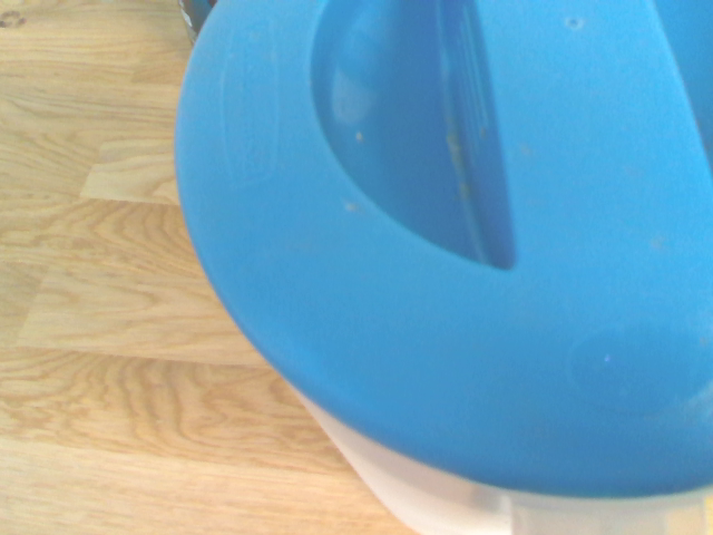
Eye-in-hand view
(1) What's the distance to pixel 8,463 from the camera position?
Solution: About 320mm from the camera.
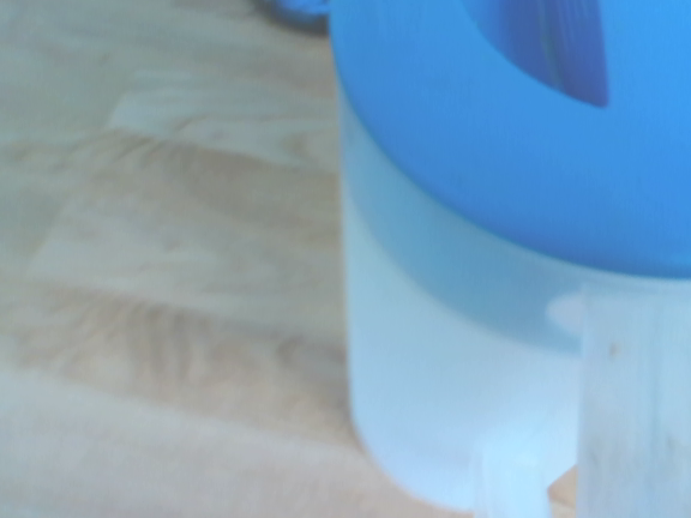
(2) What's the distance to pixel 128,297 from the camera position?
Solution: About 374mm from the camera.
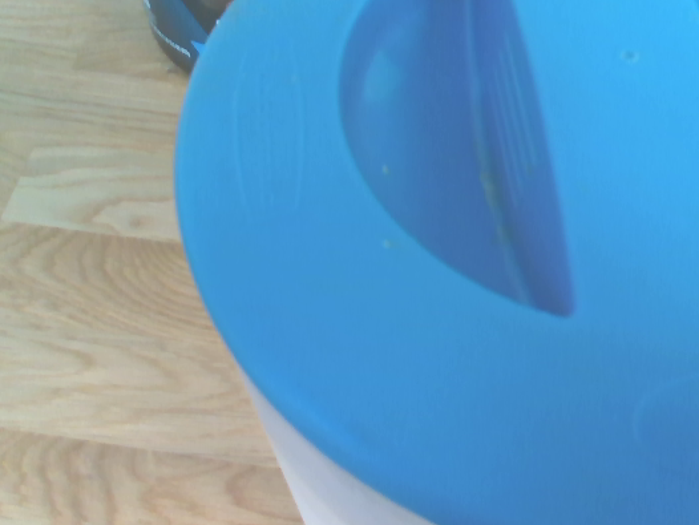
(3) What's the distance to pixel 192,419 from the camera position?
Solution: About 339mm from the camera.
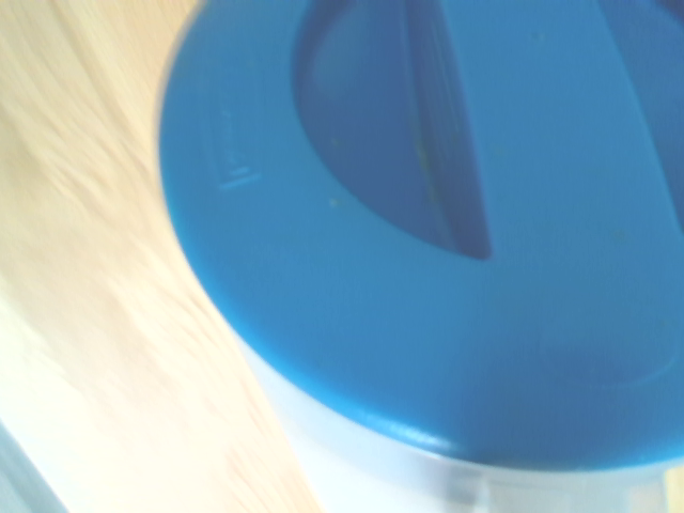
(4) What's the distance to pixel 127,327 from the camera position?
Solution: About 382mm from the camera.
